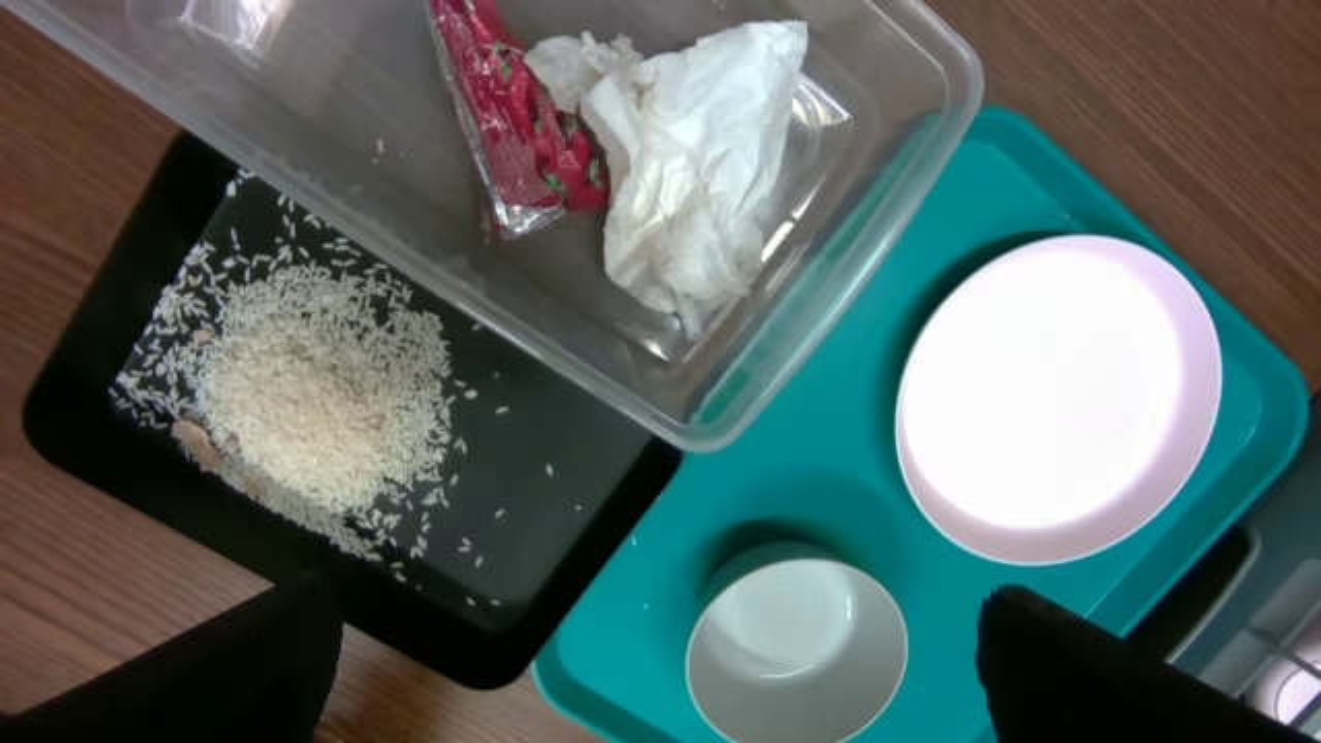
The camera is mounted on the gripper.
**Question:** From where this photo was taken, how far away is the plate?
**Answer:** The depth is 38.4cm.

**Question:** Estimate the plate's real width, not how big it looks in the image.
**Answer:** I'd estimate 18.9cm.

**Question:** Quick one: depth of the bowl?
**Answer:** It's about 40.9cm away.

